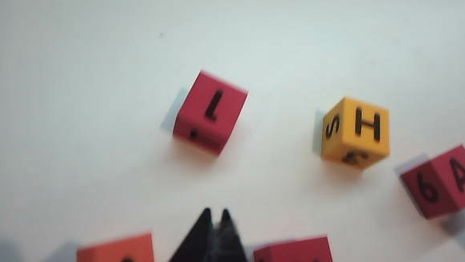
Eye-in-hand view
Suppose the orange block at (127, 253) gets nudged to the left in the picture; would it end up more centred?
no
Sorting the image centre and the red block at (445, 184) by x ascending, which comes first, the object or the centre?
the centre
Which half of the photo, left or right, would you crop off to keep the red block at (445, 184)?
left
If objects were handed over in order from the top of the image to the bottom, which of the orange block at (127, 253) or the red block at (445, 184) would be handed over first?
the red block
